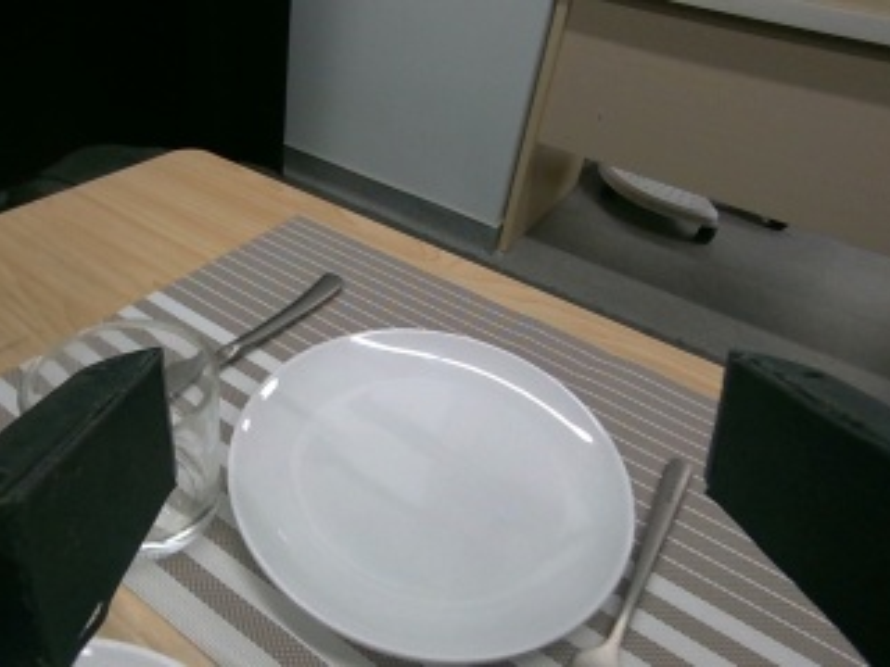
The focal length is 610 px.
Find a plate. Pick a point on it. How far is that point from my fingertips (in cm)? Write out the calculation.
Where the fingertips would meet: at (432, 368), depth ≈ 11.2 cm
Plate: at (429, 479), depth ≈ 31.3 cm
Ahead = object depth − fingertip depth = 31.3 − 11.2 = 20.1 cm
Right of the fingertips ≈ 1.5 cm
Down from the fingertips ≈ 6.9 cm
Distance = √(ahead² + right² + down²) = √(20.1² + 1.5² + 6.9²) = 21.3 cm
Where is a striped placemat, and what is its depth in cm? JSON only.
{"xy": [724, 615], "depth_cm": 27.4}
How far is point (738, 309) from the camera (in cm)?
153.9
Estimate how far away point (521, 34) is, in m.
1.33
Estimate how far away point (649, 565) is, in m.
0.29
